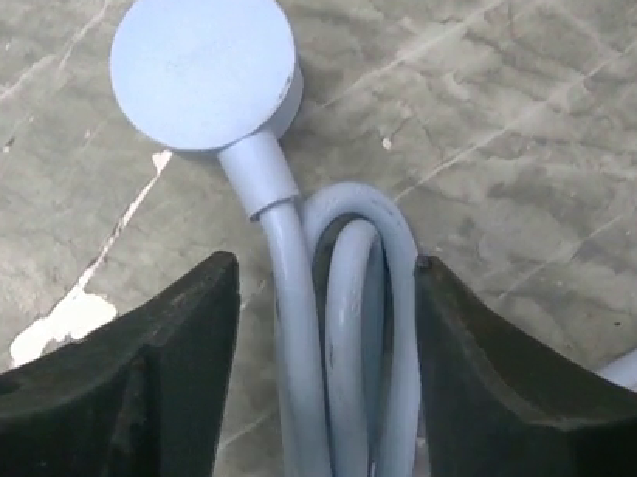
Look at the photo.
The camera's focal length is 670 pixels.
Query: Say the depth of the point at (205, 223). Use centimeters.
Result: approximately 16.8 centimeters
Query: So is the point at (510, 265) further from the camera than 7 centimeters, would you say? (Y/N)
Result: Y
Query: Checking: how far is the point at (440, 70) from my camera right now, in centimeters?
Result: approximately 16.5 centimeters
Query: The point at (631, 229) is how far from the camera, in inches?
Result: approximately 6.7 inches
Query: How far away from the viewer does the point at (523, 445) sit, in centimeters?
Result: approximately 5.6 centimeters
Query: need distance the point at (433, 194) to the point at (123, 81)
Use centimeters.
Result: approximately 7.9 centimeters
